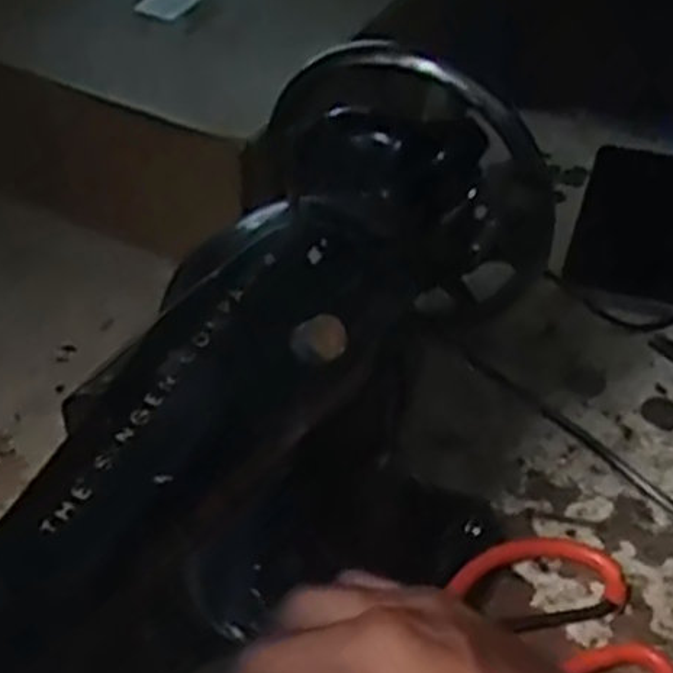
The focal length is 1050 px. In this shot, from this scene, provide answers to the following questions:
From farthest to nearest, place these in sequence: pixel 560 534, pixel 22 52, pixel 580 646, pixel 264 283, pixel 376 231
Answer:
pixel 22 52 > pixel 560 534 > pixel 580 646 > pixel 376 231 > pixel 264 283

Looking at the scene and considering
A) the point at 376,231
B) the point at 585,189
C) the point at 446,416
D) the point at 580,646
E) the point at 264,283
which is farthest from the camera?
the point at 585,189

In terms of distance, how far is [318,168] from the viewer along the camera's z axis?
416mm

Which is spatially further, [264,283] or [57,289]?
[57,289]

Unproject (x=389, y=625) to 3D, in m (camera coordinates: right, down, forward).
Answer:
(0.017, 0.093, 0.332)

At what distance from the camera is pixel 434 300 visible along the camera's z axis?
48.8 cm

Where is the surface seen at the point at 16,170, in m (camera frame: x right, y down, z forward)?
(-0.196, -0.101, 0.659)

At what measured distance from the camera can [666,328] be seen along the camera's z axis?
2.012 ft

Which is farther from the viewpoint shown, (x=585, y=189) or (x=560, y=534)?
(x=585, y=189)

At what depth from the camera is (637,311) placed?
0.619 meters

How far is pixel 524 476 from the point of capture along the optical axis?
1.744ft

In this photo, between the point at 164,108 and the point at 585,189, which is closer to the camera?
the point at 164,108

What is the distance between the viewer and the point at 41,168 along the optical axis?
0.652 meters

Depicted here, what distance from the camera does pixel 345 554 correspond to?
0.427 metres

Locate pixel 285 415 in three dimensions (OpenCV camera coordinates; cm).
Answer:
(-1.7, 2.6, 34.2)

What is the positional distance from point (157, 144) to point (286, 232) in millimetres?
260

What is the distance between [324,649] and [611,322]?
33.1cm

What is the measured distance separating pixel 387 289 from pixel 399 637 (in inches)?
4.85

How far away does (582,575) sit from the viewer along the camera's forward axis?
48.2cm

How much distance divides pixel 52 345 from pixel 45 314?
3.2 cm

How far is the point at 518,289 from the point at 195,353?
0.589 feet

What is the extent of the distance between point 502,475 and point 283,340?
224mm

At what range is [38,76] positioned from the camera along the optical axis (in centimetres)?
61.9
